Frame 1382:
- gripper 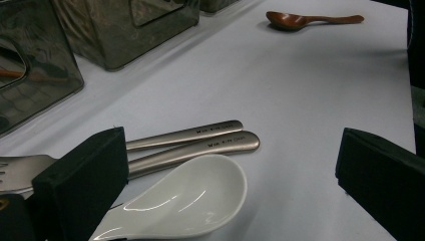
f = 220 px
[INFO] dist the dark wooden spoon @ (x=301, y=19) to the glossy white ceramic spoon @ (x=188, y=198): 29.3 centimetres
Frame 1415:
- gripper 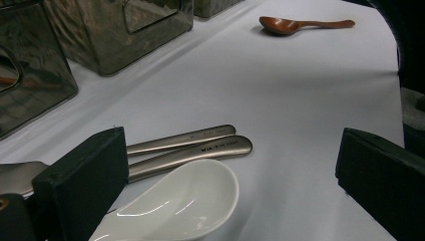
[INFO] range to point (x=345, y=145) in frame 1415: 8.0 centimetres
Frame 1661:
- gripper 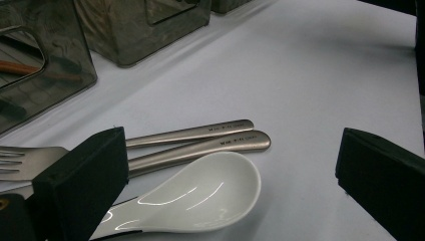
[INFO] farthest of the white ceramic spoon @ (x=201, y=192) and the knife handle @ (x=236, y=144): The knife handle
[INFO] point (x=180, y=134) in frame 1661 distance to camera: 16.1 centimetres
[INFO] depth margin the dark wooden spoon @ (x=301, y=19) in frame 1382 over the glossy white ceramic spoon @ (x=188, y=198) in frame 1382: 17.9 centimetres
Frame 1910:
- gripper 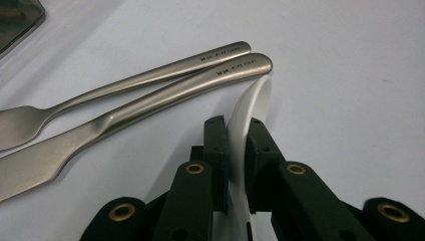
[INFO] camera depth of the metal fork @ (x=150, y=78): 13.2 centimetres
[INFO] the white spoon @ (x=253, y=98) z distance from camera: 9.5 centimetres
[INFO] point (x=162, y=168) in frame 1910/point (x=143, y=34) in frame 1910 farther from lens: Point (x=143, y=34) in frame 1910
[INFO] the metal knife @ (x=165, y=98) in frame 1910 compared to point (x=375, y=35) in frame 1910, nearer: The metal knife @ (x=165, y=98) in frame 1910
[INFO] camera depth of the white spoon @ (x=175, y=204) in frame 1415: 12.6 centimetres
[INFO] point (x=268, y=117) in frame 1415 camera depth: 19.6 centimetres
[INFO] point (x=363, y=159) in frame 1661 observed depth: 7.3 centimetres
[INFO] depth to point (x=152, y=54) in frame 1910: 14.5 centimetres
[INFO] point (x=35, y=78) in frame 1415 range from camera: 15.4 centimetres
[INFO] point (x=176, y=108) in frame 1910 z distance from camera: 12.9 centimetres
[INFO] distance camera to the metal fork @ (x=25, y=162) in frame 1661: 13.3 centimetres
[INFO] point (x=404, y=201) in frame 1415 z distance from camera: 6.2 centimetres
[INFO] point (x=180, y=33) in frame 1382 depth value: 27.1 centimetres
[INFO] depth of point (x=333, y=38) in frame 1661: 31.3 centimetres
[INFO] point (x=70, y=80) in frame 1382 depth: 17.6 centimetres
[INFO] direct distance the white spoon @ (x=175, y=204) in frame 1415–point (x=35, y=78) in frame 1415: 13.4 centimetres
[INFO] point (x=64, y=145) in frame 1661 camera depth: 14.8 centimetres
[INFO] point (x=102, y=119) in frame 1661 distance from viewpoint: 16.6 centimetres
